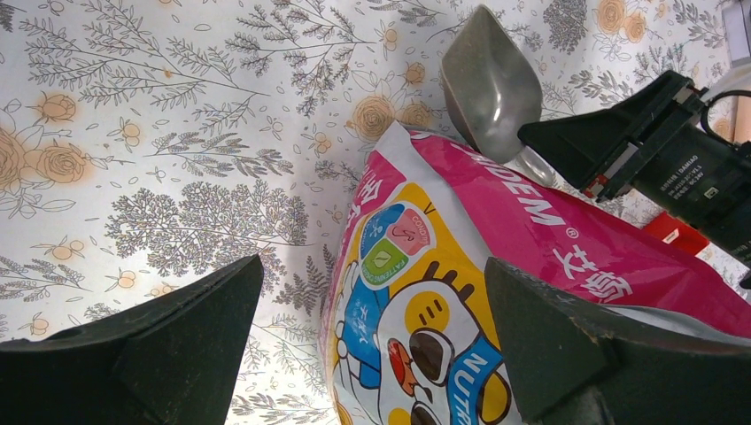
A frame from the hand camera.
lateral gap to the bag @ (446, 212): right by 4.4 cm
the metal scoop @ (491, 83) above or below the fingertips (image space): above
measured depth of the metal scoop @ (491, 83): 31.7 cm
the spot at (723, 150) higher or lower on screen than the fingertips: higher
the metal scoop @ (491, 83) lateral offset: right by 9.7 cm
